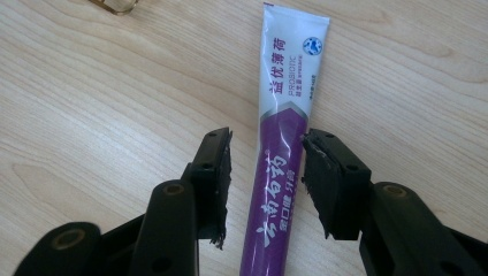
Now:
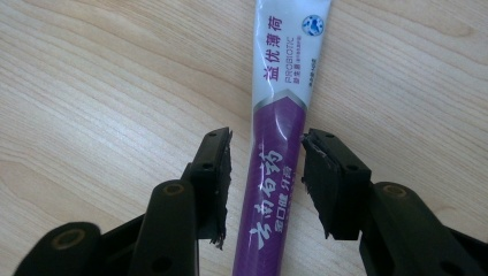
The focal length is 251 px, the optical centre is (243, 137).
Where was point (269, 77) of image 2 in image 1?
[274, 91]
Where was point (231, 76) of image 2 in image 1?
[240, 90]
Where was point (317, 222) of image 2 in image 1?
[317, 224]
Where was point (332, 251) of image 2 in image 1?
[332, 252]
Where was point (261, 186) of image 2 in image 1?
[267, 188]
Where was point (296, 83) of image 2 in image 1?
[298, 96]
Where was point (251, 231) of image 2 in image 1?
[258, 230]
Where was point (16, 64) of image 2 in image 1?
[46, 78]
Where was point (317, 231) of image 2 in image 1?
[317, 233]
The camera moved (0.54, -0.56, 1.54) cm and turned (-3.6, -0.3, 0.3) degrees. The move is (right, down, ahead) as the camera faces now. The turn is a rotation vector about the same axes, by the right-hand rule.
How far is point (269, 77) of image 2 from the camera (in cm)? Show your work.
Match in image 1: (274, 91)
Lens distortion: small
Corrected for the turn = (274, 91) rotated by (3.6, 0.3, -0.3) degrees = (275, 74)
Parallax in x = 275 - 269 = 6 px, too small to triangulate
Depth by eye: about 13.6 cm
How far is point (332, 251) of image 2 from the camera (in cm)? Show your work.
Match in image 1: (332, 252)
Lens distortion: small
Corrected for the turn = (332, 252) rotated by (3.6, 0.3, -0.3) degrees = (332, 233)
Parallax in y = 233 - 251 = -18 px
Pixels from centre = 233 - 137 = 96 px
Depth = (focal length * move down - pixels from centre * move ahead) / parallax = (251 * (-0.56) - 96 * 1.54) / (-18) = (-140.56 - 147.84) / (-18) = -288.4 / (-18) = 16.0 cm
